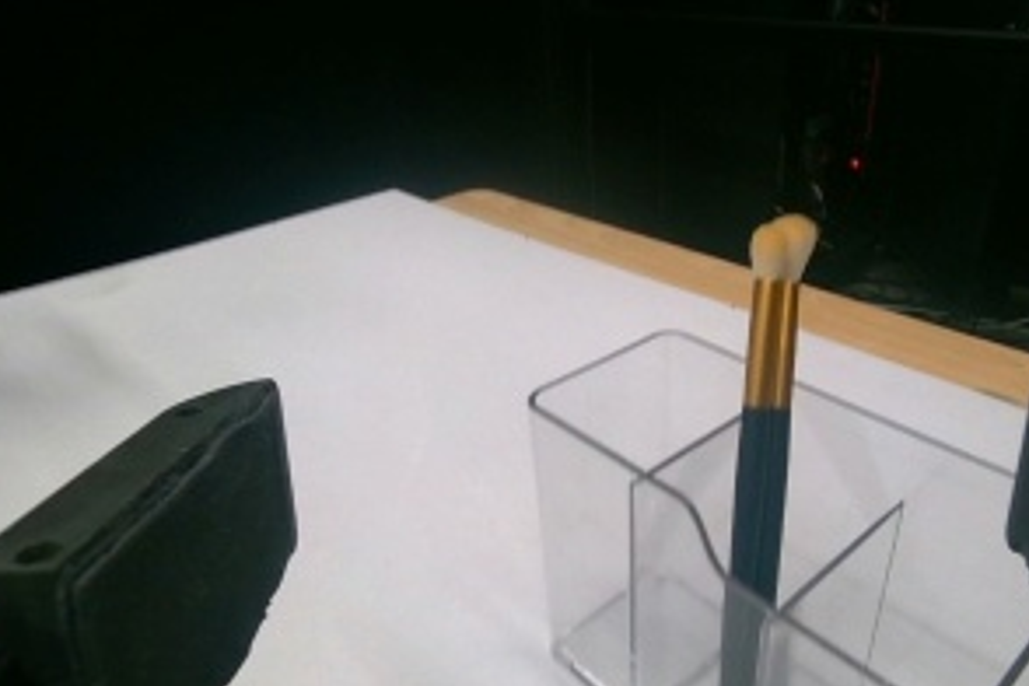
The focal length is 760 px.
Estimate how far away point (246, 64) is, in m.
1.143
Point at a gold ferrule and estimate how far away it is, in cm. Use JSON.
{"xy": [775, 295], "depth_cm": 20.3}
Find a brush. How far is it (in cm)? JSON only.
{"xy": [785, 243], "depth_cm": 20.0}
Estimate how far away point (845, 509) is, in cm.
21.8
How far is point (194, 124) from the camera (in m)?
1.112
